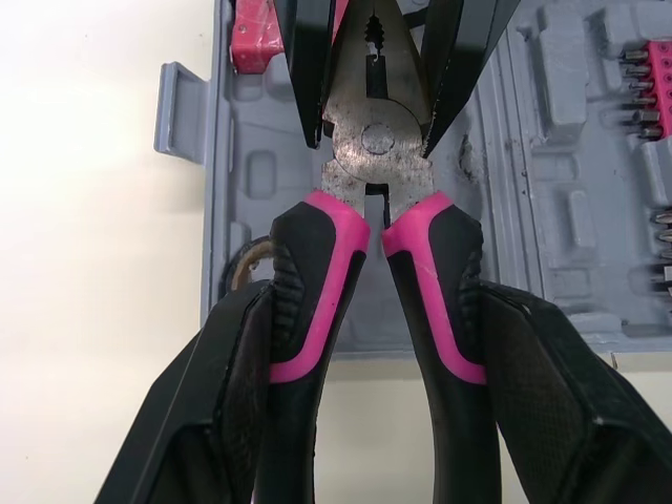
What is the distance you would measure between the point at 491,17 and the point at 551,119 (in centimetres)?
10.5

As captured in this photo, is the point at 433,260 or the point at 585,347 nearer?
the point at 585,347

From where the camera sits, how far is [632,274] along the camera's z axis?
0.172 m

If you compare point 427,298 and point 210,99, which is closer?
point 427,298

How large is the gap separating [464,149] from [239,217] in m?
0.102

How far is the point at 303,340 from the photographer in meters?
0.084

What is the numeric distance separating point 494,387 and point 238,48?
174 millimetres

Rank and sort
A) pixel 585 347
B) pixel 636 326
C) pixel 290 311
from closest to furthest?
pixel 585 347 < pixel 290 311 < pixel 636 326

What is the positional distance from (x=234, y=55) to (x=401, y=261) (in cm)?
14.5

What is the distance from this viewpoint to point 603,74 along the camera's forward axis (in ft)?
0.619

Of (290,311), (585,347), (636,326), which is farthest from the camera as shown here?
(636,326)

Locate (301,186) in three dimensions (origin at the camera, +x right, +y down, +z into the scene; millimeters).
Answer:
(-15, -30, 185)

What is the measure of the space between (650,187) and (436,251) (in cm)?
14.2

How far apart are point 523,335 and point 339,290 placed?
3.6 centimetres

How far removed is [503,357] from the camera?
0.084m

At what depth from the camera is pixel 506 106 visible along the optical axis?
18.1 centimetres

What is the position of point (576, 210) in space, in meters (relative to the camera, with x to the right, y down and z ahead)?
(0.101, -0.018, 0.174)

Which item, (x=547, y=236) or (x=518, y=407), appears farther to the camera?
(x=547, y=236)

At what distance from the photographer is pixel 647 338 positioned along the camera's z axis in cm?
15.3

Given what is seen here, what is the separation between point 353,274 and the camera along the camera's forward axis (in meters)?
0.090

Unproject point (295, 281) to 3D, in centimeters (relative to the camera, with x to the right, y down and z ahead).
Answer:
(-0.9, 0.6, 8.8)

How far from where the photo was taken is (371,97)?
0.340ft

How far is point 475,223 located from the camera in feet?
0.311
